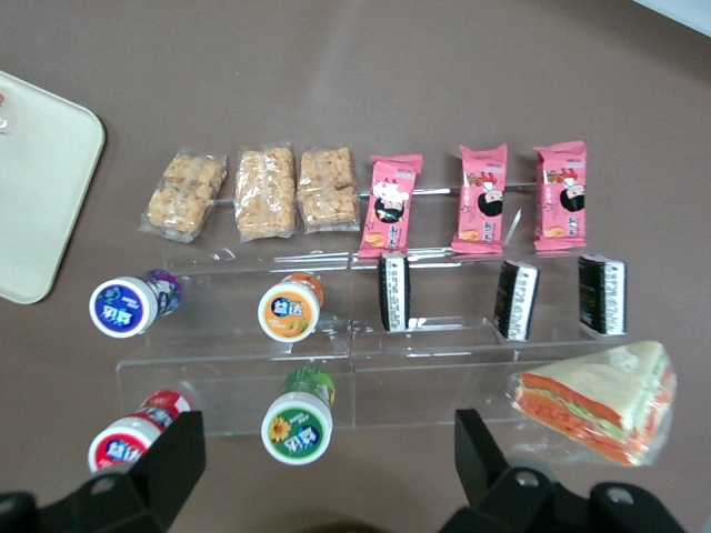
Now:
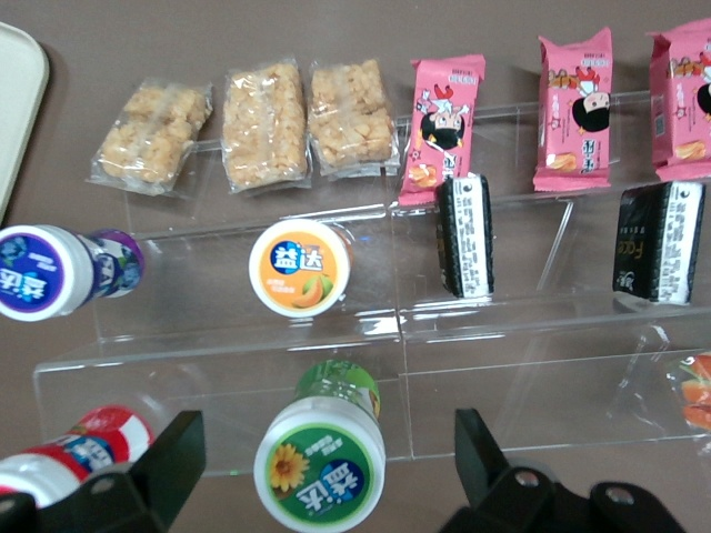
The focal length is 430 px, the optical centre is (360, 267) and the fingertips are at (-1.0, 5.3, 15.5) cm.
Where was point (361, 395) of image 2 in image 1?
[322, 391]
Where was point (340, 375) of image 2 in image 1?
[311, 378]
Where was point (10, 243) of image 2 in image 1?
[110, 290]
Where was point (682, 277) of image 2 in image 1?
[523, 324]
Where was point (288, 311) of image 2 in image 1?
[280, 338]
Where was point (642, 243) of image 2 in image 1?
[504, 301]
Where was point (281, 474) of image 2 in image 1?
[276, 432]
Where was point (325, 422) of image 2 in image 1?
[300, 406]
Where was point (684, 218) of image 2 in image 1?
[525, 289]
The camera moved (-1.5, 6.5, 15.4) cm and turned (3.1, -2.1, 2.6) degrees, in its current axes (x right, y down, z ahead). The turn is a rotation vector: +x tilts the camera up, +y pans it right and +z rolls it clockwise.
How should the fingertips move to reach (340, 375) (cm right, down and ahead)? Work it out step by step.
In image 1: (311, 378)
Lens distortion: small
Corrected for the turn = (311, 378) rotated by (-3.1, 2.1, -2.6) degrees = (332, 405)
Shift in y = 405 − 375 = 30 px
Pixels from centre = 405 − 267 = 138 px
Depth = (focal length × move down − pixels from centre × move ahead) / shift = (430 × 6.5 − 138 × 15.4) / 30 = (2795 − 2125.2) / 30 = 669.8 / 30 = 22.3 cm
Right of the camera = (x − centre x) × depth / focal length = (340 − 360) × 22.3 / 430 = -1.0 cm
Down from the camera = (y − centre y) × depth / focal length = (375 − 267) × 22.3 / 430 = 5.6 cm
Offset = (right, down, depth) − fingertips = (-1.0, 5.6, 22.3) − (-1.0, 5.3, 15.5) = (0.0, 0.3, 6.8) cm
Between the fingers? no
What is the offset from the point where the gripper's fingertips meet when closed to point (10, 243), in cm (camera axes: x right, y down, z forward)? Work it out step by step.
In image 1: (110, 290)
Lens distortion: small
Corrected for the turn = (110, 290) rotated by (-3.1, 2.1, -2.6) degrees = (131, 324)
Shift in x = 131 − 10 = 121 px
Pixels from centre = 131 − 360 = -229 px
Depth = (focal length × move right − pixels from centre × move ahead) / shift = (430 × (-1.5) − (-229) × 15.4) / 121 = (-645 − (-3526.6)) / 121 = 2881.6 / 121 = 23.8 cm
Right of the camera ≈ -19.6 cm
Down from the camera ≈ -1.3 cm
Offset = (right, down, depth) − fingertips = (-19.6, -1.3, 23.8) − (-1.0, 5.3, 15.5) = (-18.6, -6.6, 8.3) cm
Between the fingers? no
